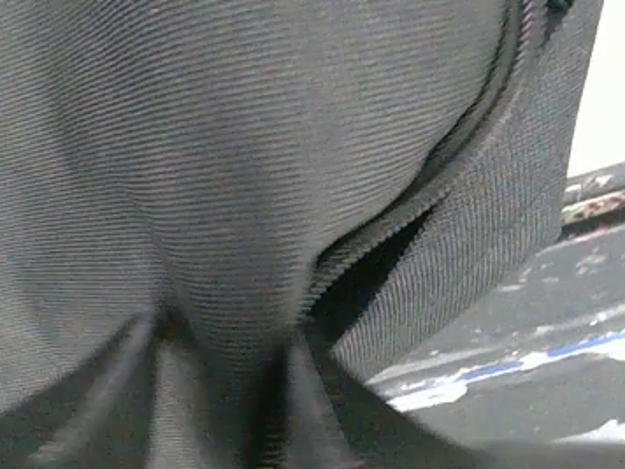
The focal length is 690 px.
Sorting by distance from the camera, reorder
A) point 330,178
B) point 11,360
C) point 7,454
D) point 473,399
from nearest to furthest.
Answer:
point 7,454
point 330,178
point 11,360
point 473,399

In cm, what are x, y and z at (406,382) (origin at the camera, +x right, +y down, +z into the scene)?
(4.1, 6.5, 30.6)

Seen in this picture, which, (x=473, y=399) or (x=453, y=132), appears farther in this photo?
(x=473, y=399)

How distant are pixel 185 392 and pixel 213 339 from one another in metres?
0.02

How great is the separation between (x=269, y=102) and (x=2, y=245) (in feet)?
0.32

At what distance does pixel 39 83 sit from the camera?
157mm

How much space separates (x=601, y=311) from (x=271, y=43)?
0.22m

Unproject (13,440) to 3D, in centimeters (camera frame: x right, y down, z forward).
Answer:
(-3.5, 2.4, 7.8)

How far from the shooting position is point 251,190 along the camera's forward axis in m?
0.13

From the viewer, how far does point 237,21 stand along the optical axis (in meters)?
0.12

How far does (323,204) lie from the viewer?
0.13 metres

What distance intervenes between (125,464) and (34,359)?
0.09 meters

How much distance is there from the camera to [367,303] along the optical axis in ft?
0.53

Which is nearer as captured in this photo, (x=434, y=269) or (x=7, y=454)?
(x=7, y=454)

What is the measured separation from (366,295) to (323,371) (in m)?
0.05

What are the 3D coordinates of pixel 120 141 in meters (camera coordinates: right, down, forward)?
(-0.040, -0.019, 0.141)

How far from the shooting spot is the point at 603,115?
23.3 cm

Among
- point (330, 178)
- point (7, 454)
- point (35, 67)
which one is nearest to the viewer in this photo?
point (7, 454)

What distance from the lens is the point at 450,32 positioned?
0.425 feet

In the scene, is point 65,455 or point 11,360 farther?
point 11,360

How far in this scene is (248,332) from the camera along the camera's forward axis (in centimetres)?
13.6

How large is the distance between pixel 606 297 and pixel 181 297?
20.6 cm

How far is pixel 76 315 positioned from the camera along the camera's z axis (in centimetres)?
17.4
